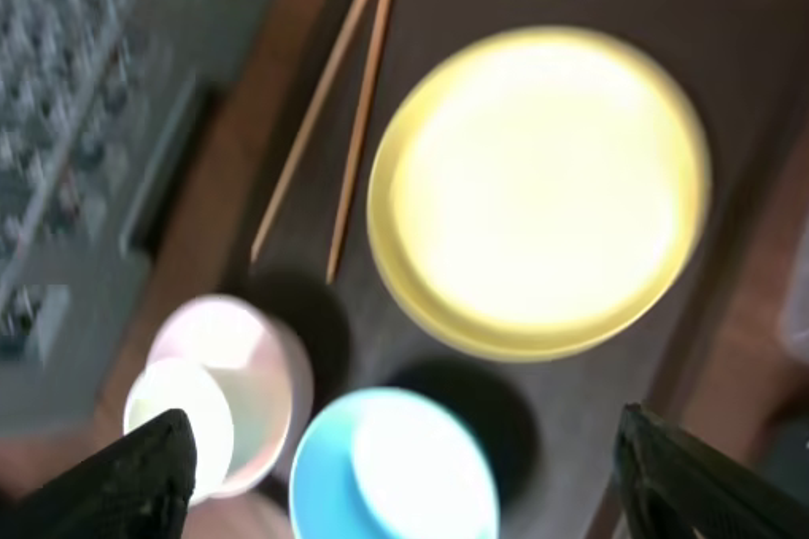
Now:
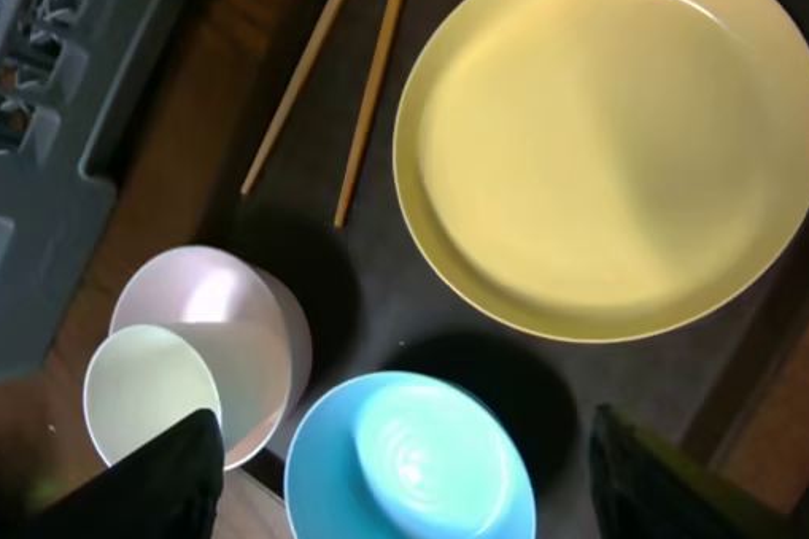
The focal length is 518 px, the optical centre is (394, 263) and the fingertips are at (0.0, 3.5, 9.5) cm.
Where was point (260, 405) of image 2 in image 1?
[266, 433]
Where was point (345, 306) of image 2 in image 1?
[340, 348]
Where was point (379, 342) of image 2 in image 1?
[368, 374]
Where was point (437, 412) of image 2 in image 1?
[420, 426]
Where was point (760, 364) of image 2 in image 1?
[684, 366]
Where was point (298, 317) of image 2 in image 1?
[300, 356]
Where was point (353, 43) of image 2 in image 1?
[338, 123]
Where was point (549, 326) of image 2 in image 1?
[504, 346]
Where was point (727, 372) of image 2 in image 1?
[658, 375]
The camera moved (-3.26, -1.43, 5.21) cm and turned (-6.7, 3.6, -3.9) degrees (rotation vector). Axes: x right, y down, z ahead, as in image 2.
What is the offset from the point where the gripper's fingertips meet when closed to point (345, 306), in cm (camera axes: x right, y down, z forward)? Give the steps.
Match in image 1: (340, 348)
Lens distortion: small
Without the rotation = (340, 348) rotated by (6.7, -3.6, 3.9) degrees = (304, 282)
Disparity in x = 304 - 345 = -41 px
Pixels from centre = 304 - 394 = -90 px
Depth = (focal length * move right - pixels from centre * move ahead) / disparity = (518 * (-3.26) - (-90) * 5.21) / (-41) = (-1688.68 - (-468.9)) / (-41) = -1219.78 / (-41) = 29.8 cm
Right of the camera = (x - centre x) * depth / focal length = (345 - 394) * 29.8 / 518 = -2.8 cm
Down from the camera = (y - centre y) * depth / focal length = (306 - 263) * 29.8 / 518 = 2.5 cm
Offset = (right, down, depth) - fingertips = (-2.8, 2.5, 29.8) - (0.0, 3.5, 9.5) = (-2.8, -1.0, 20.3) cm
Between the fingers? no
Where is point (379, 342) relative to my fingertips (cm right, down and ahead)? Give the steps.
Match in image 1: (368, 374)
Lens distortion: small
Without the rotation = (368, 374) rotated by (6.7, -3.6, 3.9) degrees = (331, 309)
Disparity in x = 331 - 379 = -48 px
Pixels from centre = 331 - 394 = -63 px
Depth = (focal length * move right - pixels from centre * move ahead) / disparity = (518 * (-3.26) - (-63) * 5.21) / (-48) = (-1688.68 - (-328.23)) / (-48) = -1360.45 / (-48) = 28.3 cm
Right of the camera = (x - centre x) * depth / focal length = (379 - 394) * 28.3 / 518 = -0.8 cm
Down from the camera = (y - centre y) * depth / focal length = (342 - 263) * 28.3 / 518 = 4.3 cm
Offset = (right, down, depth) - fingertips = (-0.8, 4.3, 28.3) - (0.0, 3.5, 9.5) = (-0.8, 0.8, 18.8) cm
Between the fingers? no
